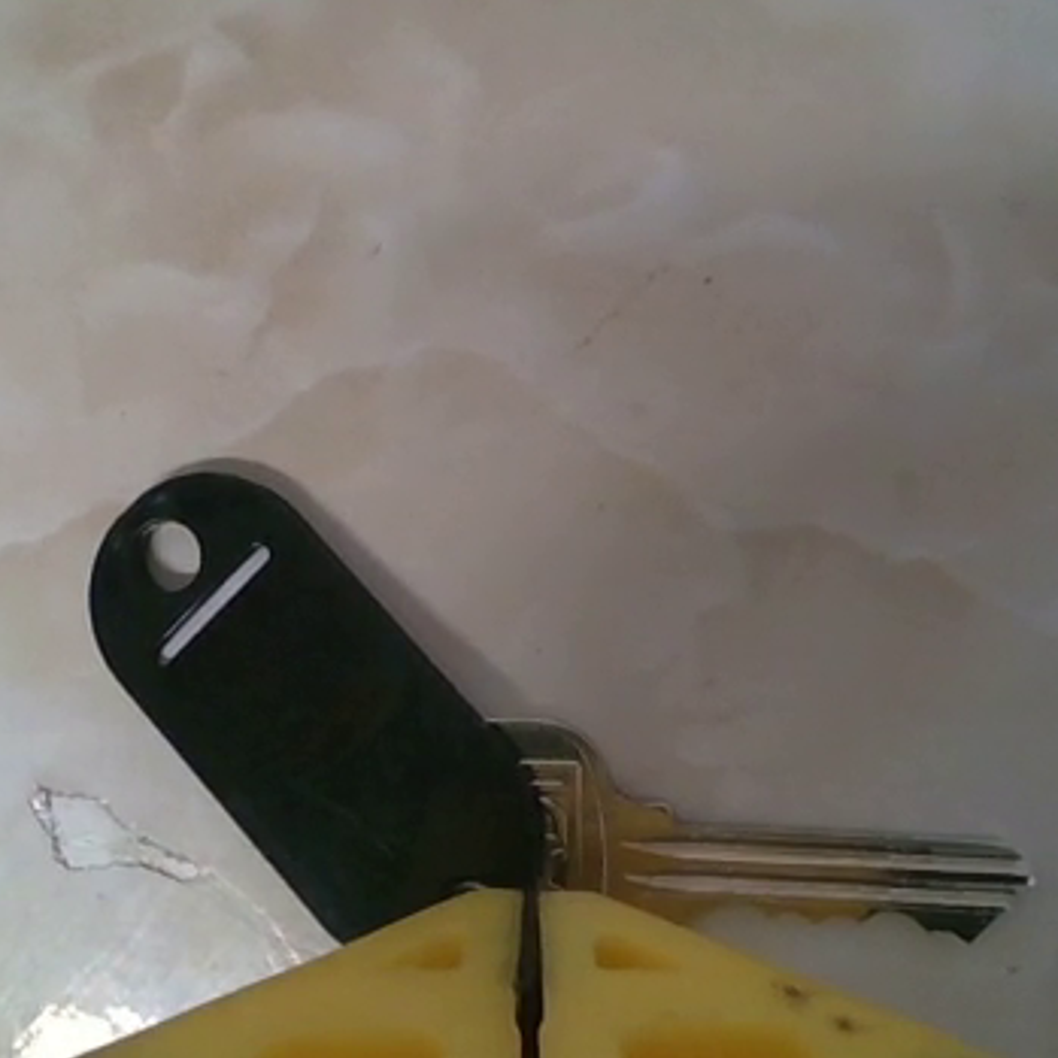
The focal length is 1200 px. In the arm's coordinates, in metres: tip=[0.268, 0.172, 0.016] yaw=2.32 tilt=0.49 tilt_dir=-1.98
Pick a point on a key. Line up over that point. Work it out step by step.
Key: at (353, 726)
Going straight down, the gripper lands at: (556, 914)
Gap right in the picture ≈ -0.018 m
Gap up in the picture ≈ 0.016 m
Picture right, in the arm's axes = (cos(yaw), sin(yaw)) = (cos(2.32), sin(2.32)) = (-0.681, 0.732)
Picture up, in the arm's axes = (-sin(yaw), cos(yaw)) = (-0.732, -0.681)
Move = gap right × picture right + gap up × picture up = -0.018 × (-0.681, 0.732) + 0.016 × (-0.732, -0.681) = (0.001, -0.024) m
Target = tip + move = (0.268, 0.172) + (0.001, -0.024) = (0.269, 0.148) m
Length of the move = √(0.001² + (-0.024)²) = 0.024 m
Lined up already (within 0.02 m)? 0.024 ≥ 0.02, so no
